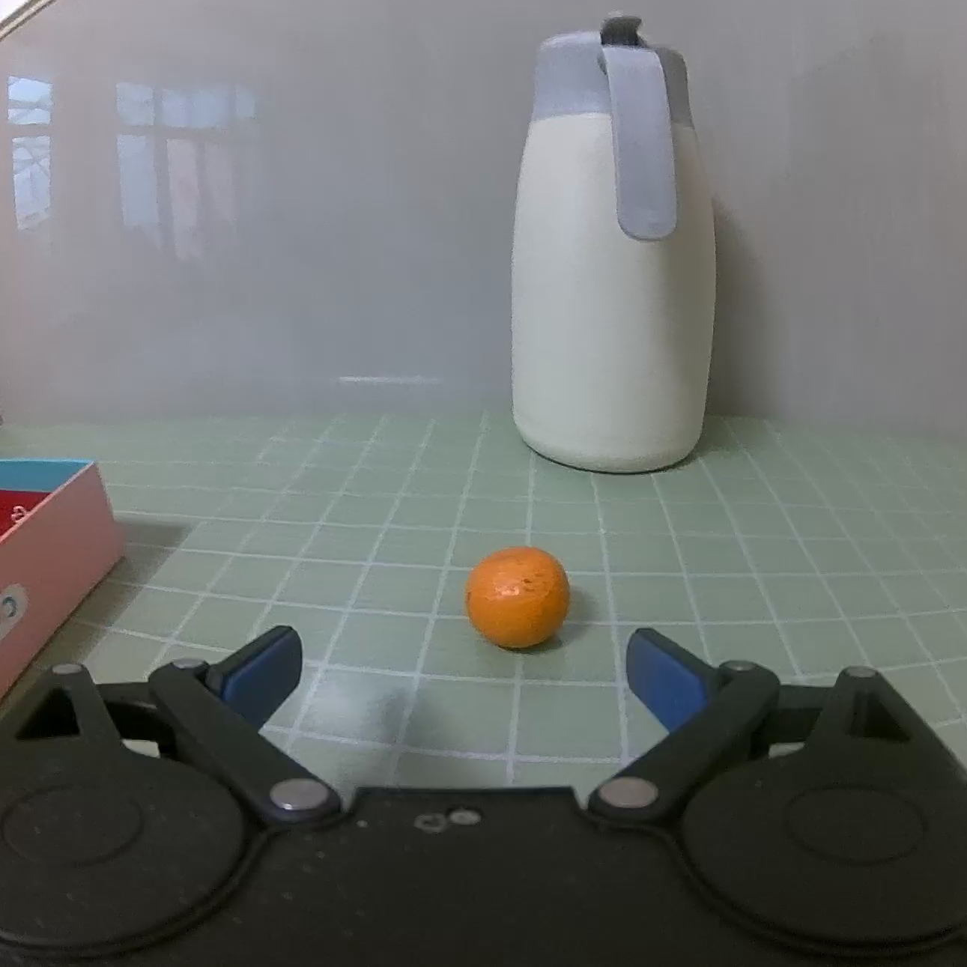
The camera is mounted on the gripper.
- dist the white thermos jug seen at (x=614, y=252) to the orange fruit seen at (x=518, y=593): 7.2 inches
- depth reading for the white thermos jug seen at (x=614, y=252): 10.1 inches
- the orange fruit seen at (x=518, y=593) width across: 1.5 inches
